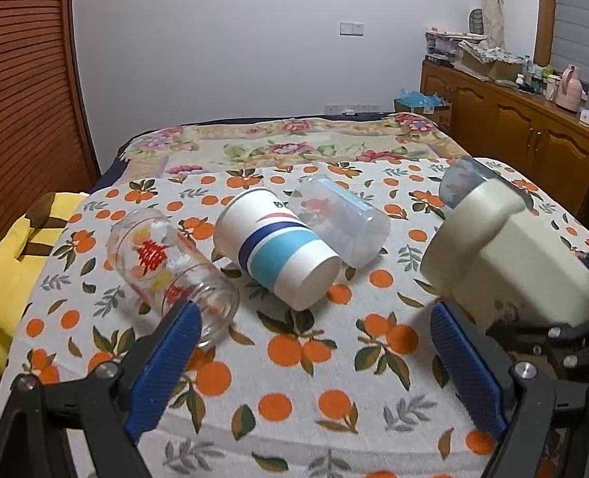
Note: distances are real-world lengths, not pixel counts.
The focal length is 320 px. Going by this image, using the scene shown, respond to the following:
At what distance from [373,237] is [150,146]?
1.132 metres

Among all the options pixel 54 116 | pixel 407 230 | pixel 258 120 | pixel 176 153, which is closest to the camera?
pixel 407 230

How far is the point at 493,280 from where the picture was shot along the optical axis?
15.7cm

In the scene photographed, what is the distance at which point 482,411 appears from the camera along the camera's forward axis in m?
0.066

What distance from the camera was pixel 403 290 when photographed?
0.841ft

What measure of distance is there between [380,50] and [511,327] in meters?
2.284

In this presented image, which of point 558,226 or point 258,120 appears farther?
point 258,120

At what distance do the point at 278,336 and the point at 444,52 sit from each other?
227.4 cm

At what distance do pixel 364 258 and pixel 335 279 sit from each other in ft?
0.105

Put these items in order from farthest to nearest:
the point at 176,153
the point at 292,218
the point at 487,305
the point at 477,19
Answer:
the point at 477,19, the point at 176,153, the point at 292,218, the point at 487,305

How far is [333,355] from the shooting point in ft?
0.690

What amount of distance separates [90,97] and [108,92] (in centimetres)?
14.2

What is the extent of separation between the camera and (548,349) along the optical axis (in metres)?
0.118

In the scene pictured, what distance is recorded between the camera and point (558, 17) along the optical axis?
1072mm

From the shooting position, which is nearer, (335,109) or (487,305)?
(487,305)

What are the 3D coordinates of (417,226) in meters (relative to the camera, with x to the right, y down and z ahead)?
(0.132, -0.012, 0.326)

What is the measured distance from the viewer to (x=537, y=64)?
1332mm

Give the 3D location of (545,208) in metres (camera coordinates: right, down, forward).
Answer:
(0.360, -0.038, 0.355)

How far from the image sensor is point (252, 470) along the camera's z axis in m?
0.146

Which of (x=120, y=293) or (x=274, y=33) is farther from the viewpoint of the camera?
(x=274, y=33)

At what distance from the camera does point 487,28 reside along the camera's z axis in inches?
59.56

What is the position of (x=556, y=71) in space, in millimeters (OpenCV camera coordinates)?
(1568, -991, 1236)

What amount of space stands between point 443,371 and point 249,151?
1.055 m
